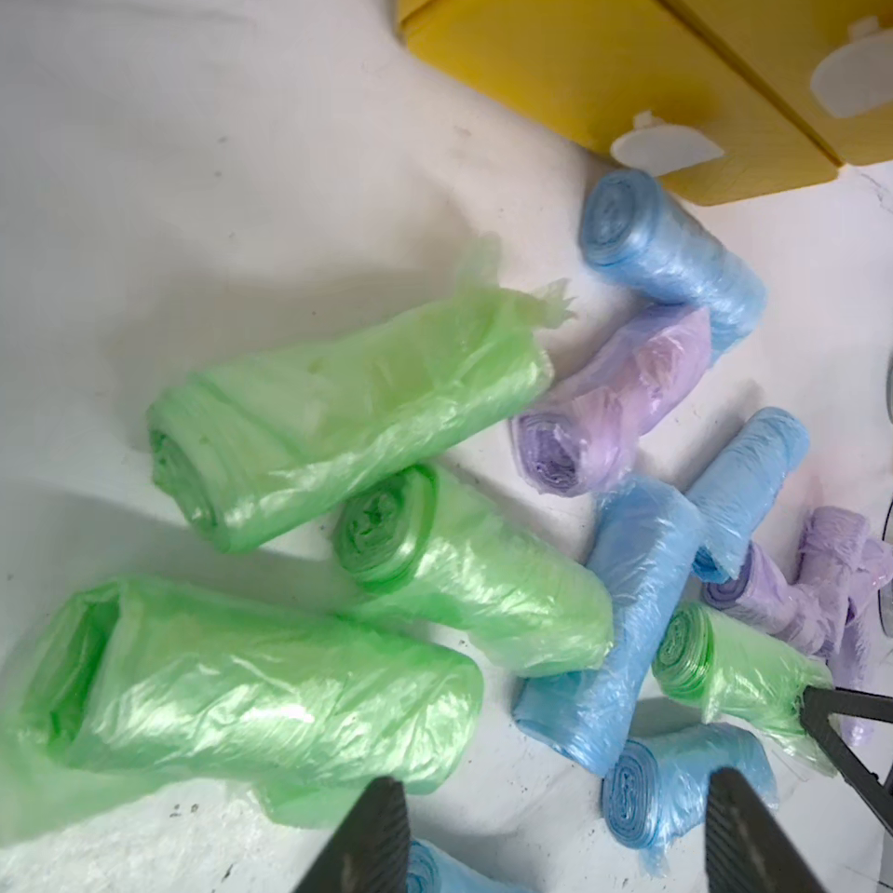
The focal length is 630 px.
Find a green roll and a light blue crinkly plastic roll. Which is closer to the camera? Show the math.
Green roll: pixel (440, 564), depth ~ 17.1 cm
Light blue crinkly plastic roll: pixel (738, 487), depth ~ 32.5 cm
Comparison: 17.1 < 32.5
Closer to the camera: green roll
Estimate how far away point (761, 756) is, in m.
0.338
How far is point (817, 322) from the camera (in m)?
0.462
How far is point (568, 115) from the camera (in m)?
0.224
